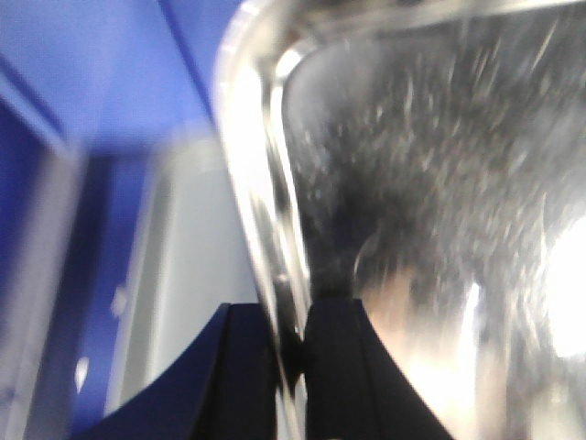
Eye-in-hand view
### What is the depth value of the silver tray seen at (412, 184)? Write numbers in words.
Thirteen centimetres

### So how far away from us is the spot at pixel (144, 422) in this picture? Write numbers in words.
Seven centimetres

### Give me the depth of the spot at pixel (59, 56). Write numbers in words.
Twenty-eight centimetres

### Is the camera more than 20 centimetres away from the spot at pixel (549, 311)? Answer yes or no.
No

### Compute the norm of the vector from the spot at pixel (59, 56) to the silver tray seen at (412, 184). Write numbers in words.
Twenty-five centimetres

